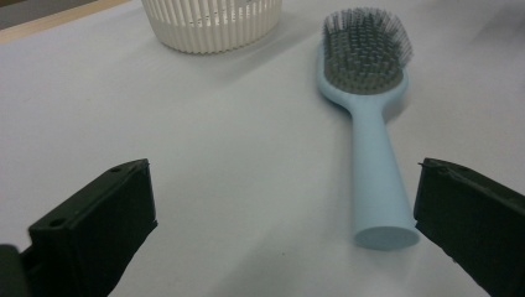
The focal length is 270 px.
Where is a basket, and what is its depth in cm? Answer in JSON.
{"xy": [211, 24], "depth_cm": 24.1}
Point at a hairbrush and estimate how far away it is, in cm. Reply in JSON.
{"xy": [372, 124], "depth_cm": 18.8}
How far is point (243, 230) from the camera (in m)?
0.16
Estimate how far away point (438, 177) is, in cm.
7.1
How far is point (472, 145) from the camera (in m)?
0.20
